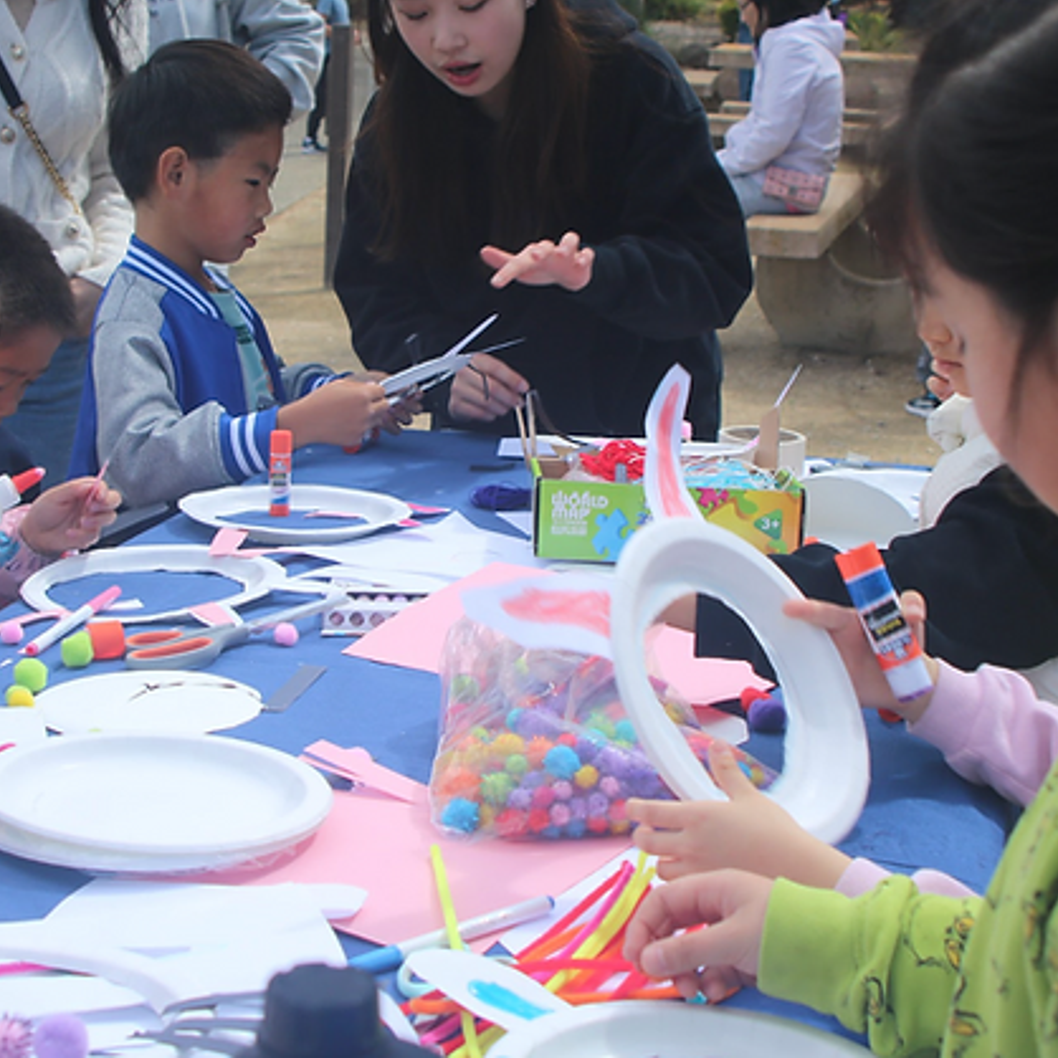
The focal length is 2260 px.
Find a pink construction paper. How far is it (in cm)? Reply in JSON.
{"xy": [449, 608], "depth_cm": 180.0}
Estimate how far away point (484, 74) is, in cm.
232.2
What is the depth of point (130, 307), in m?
2.25
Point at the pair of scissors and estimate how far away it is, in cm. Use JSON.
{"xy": [211, 639], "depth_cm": 168.3}
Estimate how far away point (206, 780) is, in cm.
145.6
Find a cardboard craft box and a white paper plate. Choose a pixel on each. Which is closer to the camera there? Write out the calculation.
Cardboard craft box: at (623, 510), depth: about 190.6 cm
White paper plate: at (145, 803), depth: about 142.3 cm
Comparison: 142.3 < 190.6
Answer: white paper plate
